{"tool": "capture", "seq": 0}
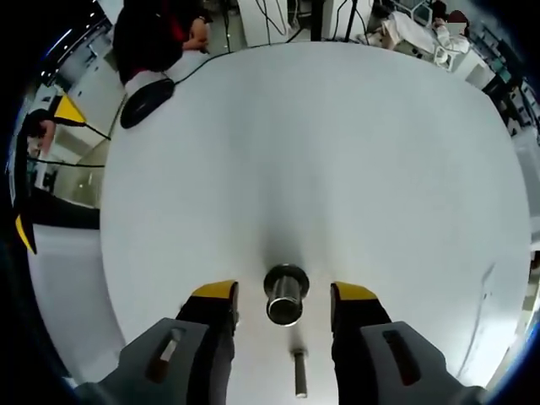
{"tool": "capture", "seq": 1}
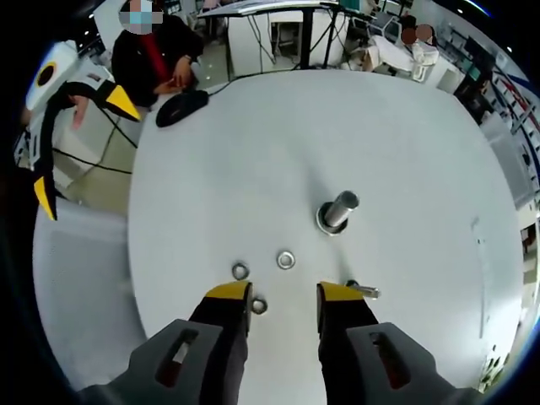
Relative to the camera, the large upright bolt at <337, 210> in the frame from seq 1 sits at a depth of 14.5 centimeters.
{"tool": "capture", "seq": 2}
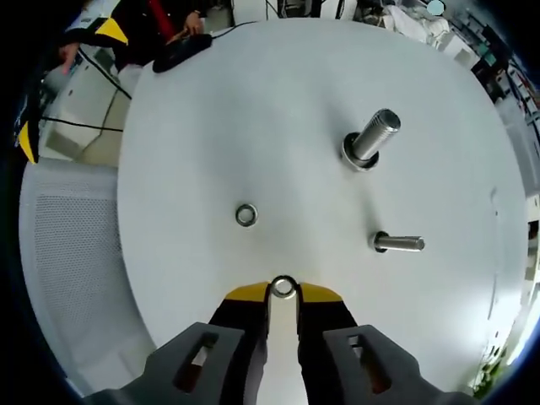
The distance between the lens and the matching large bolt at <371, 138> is 10.6 centimeters.
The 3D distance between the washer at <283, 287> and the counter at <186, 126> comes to 18.6 centimeters.
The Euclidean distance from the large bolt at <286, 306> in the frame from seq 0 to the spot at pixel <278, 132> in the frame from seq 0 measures 15.1 centimeters.
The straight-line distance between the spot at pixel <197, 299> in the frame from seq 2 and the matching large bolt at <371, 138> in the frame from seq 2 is 19.6 centimeters.
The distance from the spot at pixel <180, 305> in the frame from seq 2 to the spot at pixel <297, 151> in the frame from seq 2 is 18.7 centimeters.
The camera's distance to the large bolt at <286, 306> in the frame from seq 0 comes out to 8.0 centimeters.
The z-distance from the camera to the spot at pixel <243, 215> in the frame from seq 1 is 20.1 centimeters.
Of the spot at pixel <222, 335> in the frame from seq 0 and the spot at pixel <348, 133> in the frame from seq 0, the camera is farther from the spot at pixel <348, 133> in the frame from seq 0.
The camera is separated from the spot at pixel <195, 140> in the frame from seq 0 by 17.5 centimeters.
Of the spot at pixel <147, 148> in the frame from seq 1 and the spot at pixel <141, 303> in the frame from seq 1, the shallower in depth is the spot at pixel <141, 303> in the frame from seq 1.
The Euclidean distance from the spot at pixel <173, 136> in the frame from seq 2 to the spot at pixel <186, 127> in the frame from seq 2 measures 1.8 centimeters.
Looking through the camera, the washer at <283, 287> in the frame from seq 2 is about 12.3 centimeters away.
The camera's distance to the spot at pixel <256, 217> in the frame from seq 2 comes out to 14.8 centimeters.
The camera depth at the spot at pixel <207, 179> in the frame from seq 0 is 16.4 centimeters.
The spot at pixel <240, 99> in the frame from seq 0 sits 18.0 centimeters from the camera.
